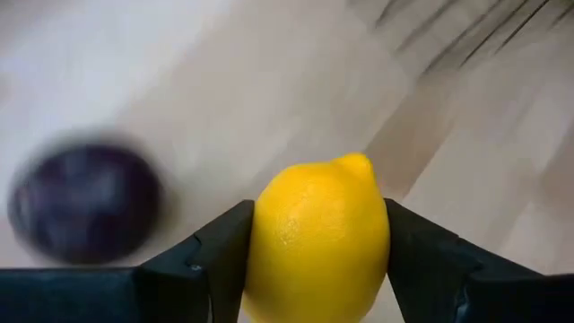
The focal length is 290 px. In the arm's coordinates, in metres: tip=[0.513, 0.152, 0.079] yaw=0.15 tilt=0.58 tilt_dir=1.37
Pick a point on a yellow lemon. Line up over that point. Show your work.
Yellow lemon: at (318, 233)
Where the gripper would land: (316, 215)
Offset right in the image: about -0.008 m
Offset up in the image: about -0.005 m
Image right, in the arm's axes = (cos(yaw), sin(yaw)) = (cos(0.15), sin(0.15)) = (0.989, 0.149)
Image up, in the arm's axes = (-sin(yaw), cos(yaw)) = (-0.149, 0.989)
Move = offset right * image right + offset up * image up = -0.008 * (0.989, 0.149) + (-0.005) * (-0.149, 0.989) = (-0.007, -0.006) m
New position = tip + move = (0.513, 0.152) + (-0.007, -0.006) = (0.506, 0.146) m
Length of the move = sqrt((-0.007)^2 + (-0.006)^2) = 0.009 m
Lined up before moving (within 0.02 m)? 0.009 < 0.02, so yes
